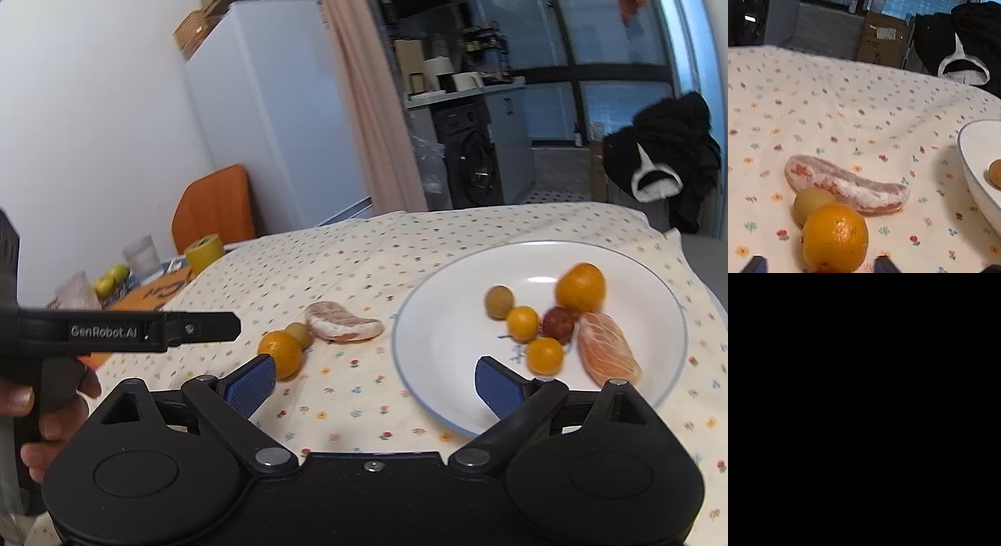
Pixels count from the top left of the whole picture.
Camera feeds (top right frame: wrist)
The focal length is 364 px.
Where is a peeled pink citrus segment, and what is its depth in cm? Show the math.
Location: (848, 188)
Edges: (784, 168), (904, 206)
Size in pixels = √((904 - 784)² + (206 - 168)²) = 126 px
Actual size ≈ 8.6 cm
Distance from the camera = focal length × actual size / size in pixels = 364 × 8.6 / 126 = 24.8 cm
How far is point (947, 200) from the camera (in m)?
0.273
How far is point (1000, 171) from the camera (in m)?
0.288
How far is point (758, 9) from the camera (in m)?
1.781
